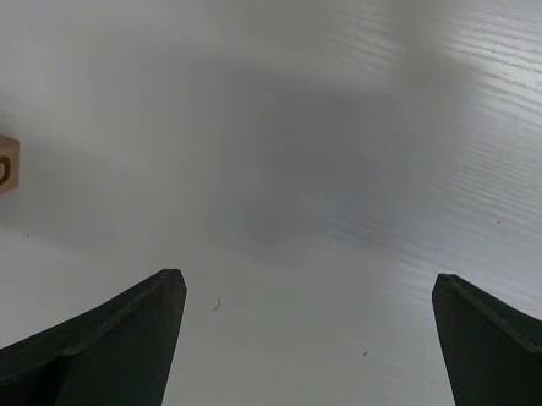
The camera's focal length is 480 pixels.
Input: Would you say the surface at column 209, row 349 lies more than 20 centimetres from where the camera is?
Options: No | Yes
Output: Yes
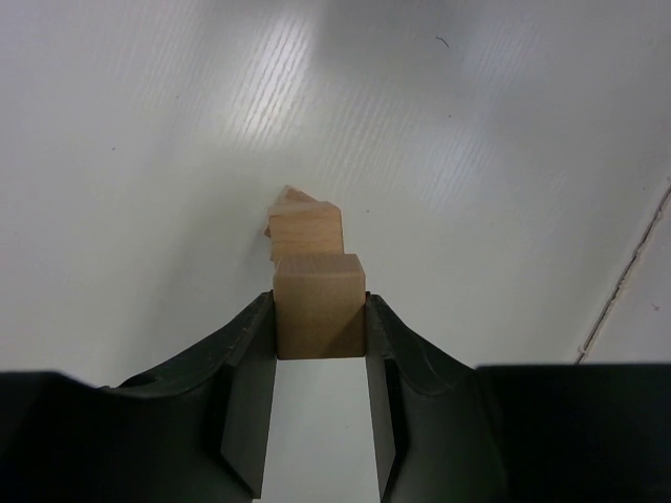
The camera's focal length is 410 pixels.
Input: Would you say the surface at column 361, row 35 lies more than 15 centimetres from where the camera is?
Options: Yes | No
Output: Yes
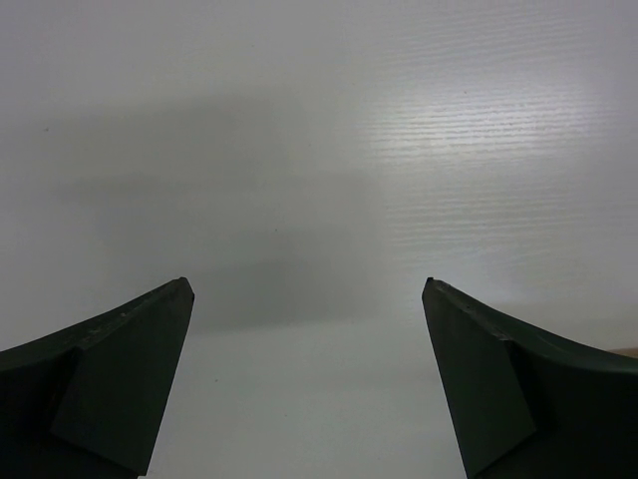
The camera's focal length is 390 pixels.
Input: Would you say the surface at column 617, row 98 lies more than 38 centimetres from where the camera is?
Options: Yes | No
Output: No
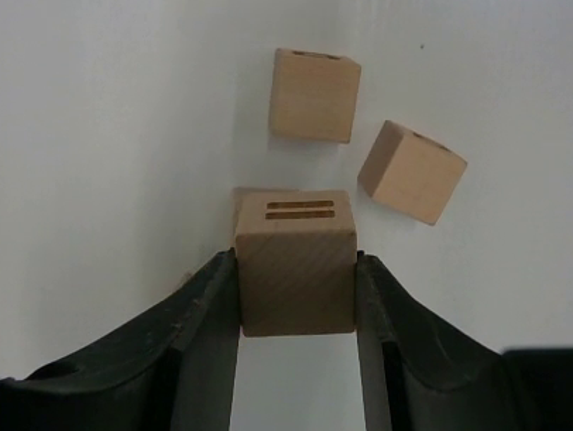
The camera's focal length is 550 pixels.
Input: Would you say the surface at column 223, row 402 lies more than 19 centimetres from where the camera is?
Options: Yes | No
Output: No
